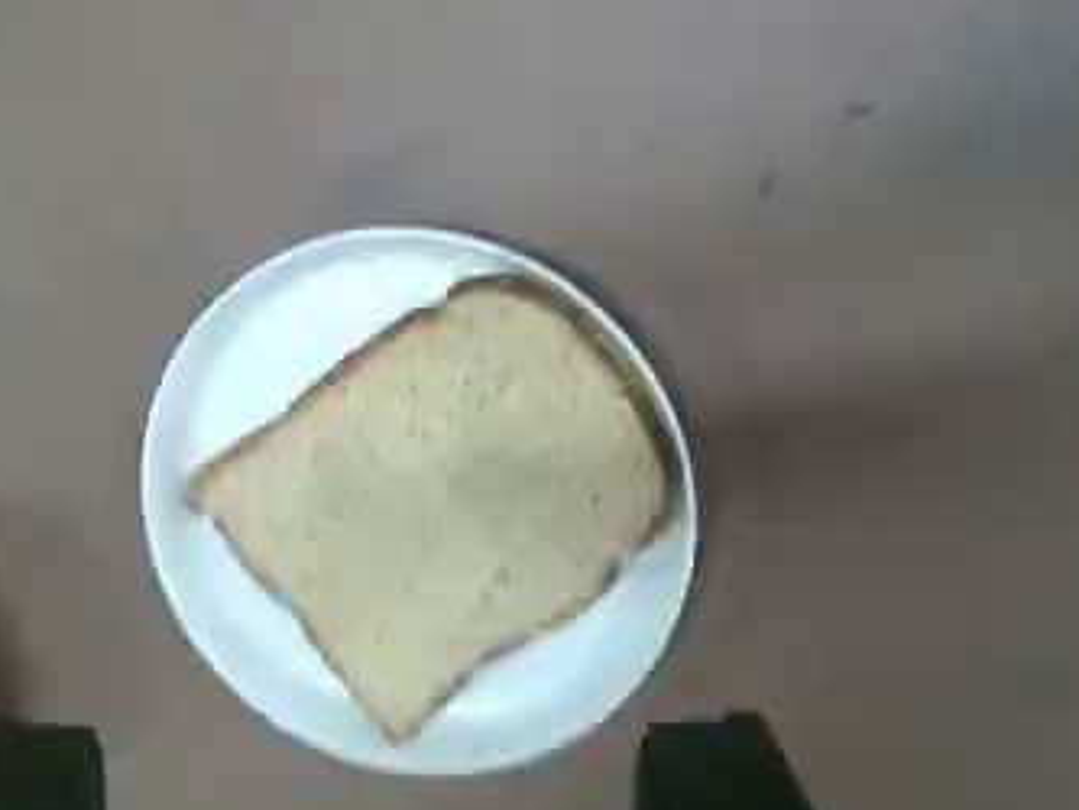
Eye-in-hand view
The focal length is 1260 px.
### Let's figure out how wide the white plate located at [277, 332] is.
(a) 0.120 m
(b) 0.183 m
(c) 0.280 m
b

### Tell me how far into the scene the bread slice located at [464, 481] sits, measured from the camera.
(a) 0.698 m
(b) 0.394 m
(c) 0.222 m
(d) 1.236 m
b

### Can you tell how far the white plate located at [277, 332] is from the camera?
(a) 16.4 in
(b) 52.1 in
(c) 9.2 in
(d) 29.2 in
a

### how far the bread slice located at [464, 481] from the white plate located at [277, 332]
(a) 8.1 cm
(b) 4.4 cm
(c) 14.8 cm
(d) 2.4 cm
a

